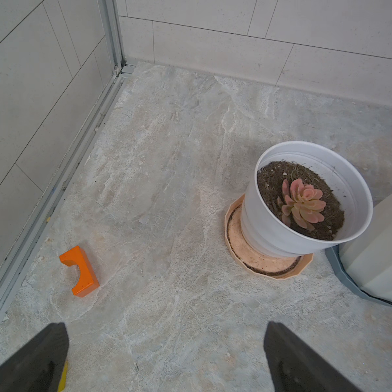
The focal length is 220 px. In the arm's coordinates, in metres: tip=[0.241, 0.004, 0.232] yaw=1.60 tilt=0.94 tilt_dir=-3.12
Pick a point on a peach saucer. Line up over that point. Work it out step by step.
Peach saucer: at (252, 259)
Going straight down, the gripper lands at: (165, 327)
Gap right in the image ≈ 0.134 m
Gap up in the image ≈ 0.085 m
Image right, in the arm's axes = (cos(yaw), sin(yaw)) = (cos(1.60), sin(1.60)) = (-0.029, 1.000)
Image up, in the arm's axes = (-sin(yaw), cos(yaw)) = (-1.000, -0.029)
Move = gap right × image right + gap up × image up = 0.134 × (-0.029, 1.000) + 0.085 × (-1.000, -0.029) = (-0.089, 0.132) m
New position = tip + move = (0.241, 0.004) + (-0.089, 0.132) = (0.152, 0.136) m
Distance to move = √((-0.089)² + 0.132²) = 0.159 m
Lined up before moving (within 0.02 m)? 0.159 ≥ 0.02, so no
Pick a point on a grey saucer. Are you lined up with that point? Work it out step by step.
Grey saucer: at (344, 275)
Going straight down, the gripper lands at: (165, 327)
Gap right in the image ≈ 0.257 m
Gap up in the image ≈ 0.061 m
Image right, in the arm's axes = (cos(yaw), sin(yaw)) = (cos(1.60), sin(1.60)) = (-0.029, 1.000)
Image up, in the arm's axes = (-sin(yaw), cos(yaw)) = (-1.000, -0.029)
Move = gap right × image right + gap up × image up = 0.257 × (-0.029, 1.000) + 0.061 × (-1.000, -0.029) = (-0.068, 0.255) m
New position = tip + move = (0.241, 0.004) + (-0.068, 0.255) = (0.173, 0.259) m
Distance to move = √((-0.068)² + 0.255²) = 0.264 m
Lined up (within 0.02 m)? 0.264 ≥ 0.02, so no
